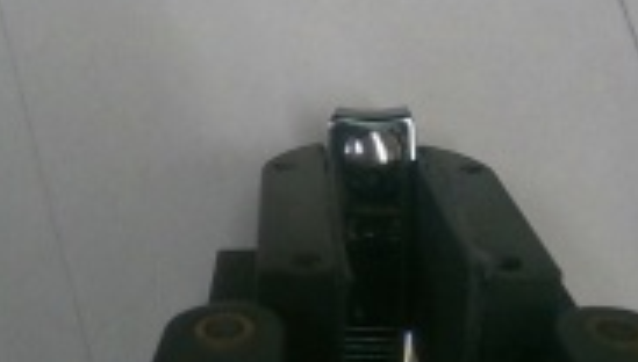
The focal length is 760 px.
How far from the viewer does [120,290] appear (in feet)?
0.362

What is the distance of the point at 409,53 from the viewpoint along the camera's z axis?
0.382 ft

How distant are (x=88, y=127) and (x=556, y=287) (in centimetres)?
7.3

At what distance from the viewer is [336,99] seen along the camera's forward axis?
11.5 centimetres

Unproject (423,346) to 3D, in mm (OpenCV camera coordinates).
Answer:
(12, 19, 87)

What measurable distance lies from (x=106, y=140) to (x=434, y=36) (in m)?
0.052

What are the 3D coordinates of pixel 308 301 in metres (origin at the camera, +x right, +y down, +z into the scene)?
(-0.001, 0.012, 0.074)

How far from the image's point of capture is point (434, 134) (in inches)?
4.53

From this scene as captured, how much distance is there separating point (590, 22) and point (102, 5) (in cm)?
7.5

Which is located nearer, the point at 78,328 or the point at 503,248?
the point at 503,248

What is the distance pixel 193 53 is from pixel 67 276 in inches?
1.50

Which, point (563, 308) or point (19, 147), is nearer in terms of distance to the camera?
point (563, 308)

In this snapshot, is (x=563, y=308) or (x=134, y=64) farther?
(x=134, y=64)

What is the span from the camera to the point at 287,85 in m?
0.115

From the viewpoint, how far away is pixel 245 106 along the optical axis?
0.376 feet

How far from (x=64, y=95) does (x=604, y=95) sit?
82mm

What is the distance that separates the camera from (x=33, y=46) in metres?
0.115

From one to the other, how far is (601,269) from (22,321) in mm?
85

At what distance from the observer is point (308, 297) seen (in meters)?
0.073

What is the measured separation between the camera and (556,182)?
11.4cm

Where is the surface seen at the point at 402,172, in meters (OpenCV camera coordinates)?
(0.010, -0.001, 0.090)
